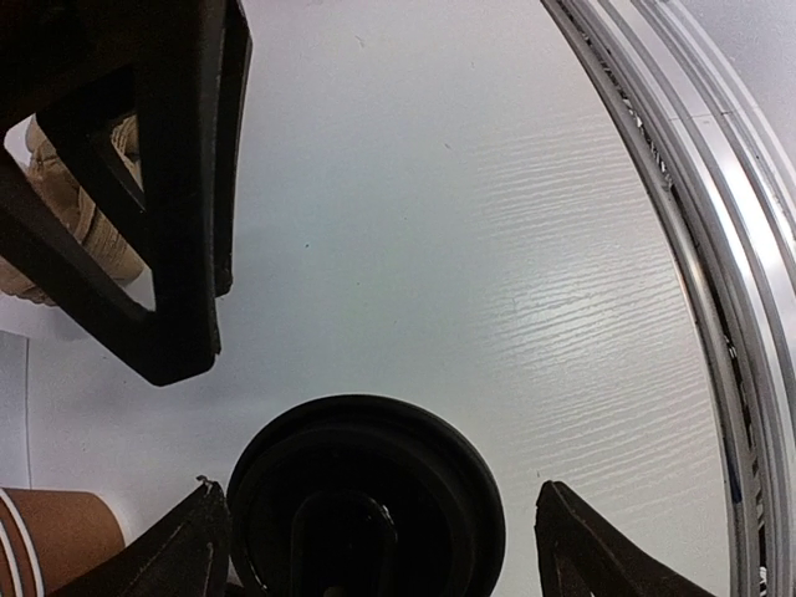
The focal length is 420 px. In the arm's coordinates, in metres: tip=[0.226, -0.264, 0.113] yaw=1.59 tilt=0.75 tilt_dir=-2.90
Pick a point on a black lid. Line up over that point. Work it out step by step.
Black lid: pixel (367, 496)
Where the gripper would land: (392, 501)
Offset right in the picture ≈ -0.006 m
Offset up in the picture ≈ 0.001 m
Picture right, in the arm's axes = (cos(yaw), sin(yaw)) = (cos(1.59), sin(1.59)) = (-0.019, 1.000)
Picture up, in the arm's axes = (-sin(yaw), cos(yaw)) = (-1.000, -0.019)
Move = offset right × picture right + offset up × picture up = -0.006 × (-0.019, 1.000) + 0.001 × (-1.000, -0.019) = (-0.001, -0.006) m
Target = tip + move = (0.226, -0.264) + (-0.001, -0.006) = (0.225, -0.270) m
Distance to move = √((-0.001)² + (-0.006)²) = 0.006 m
Lined up to begin with (within 0.02 m)? 0.006 < 0.02, so yes
